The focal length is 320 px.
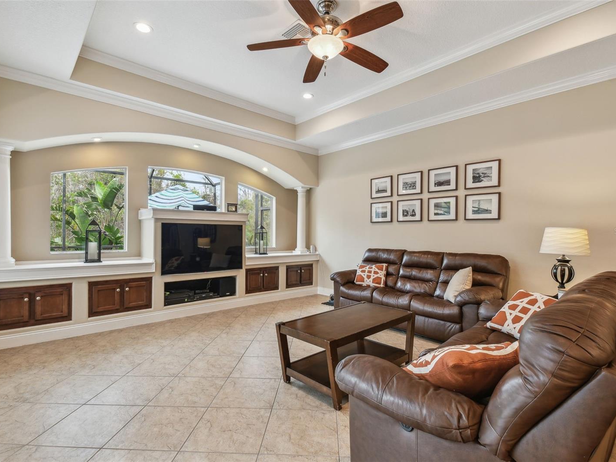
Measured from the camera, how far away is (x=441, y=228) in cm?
477

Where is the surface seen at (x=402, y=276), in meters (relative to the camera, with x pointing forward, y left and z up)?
(4.69, -1.38, -0.66)

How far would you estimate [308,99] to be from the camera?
16.2 feet

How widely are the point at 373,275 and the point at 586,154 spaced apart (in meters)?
2.85

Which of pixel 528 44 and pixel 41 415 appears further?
pixel 528 44

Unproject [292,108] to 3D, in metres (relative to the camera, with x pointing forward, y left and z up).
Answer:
(5.37, 0.25, 2.03)

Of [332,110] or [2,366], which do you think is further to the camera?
[332,110]

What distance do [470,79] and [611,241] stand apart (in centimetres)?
226

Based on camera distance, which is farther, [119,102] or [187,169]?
[187,169]

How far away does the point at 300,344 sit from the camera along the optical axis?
369 cm

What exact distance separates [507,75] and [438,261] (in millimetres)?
2327

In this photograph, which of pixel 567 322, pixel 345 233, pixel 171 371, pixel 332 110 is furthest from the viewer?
pixel 345 233

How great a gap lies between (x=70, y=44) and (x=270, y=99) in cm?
256

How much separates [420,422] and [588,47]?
3.62 meters

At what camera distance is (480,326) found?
2847 mm

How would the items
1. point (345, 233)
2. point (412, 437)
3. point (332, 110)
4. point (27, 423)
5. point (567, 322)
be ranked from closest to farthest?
1. point (567, 322)
2. point (412, 437)
3. point (27, 423)
4. point (332, 110)
5. point (345, 233)

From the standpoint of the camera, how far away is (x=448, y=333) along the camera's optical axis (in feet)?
11.8

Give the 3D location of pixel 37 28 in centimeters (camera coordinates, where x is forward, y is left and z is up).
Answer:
(280, 236, 177)

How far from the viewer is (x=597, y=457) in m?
1.21

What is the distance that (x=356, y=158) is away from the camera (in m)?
5.95

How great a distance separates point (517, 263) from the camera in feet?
13.2

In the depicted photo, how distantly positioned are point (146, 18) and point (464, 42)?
327cm

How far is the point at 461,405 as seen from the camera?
1.21 meters
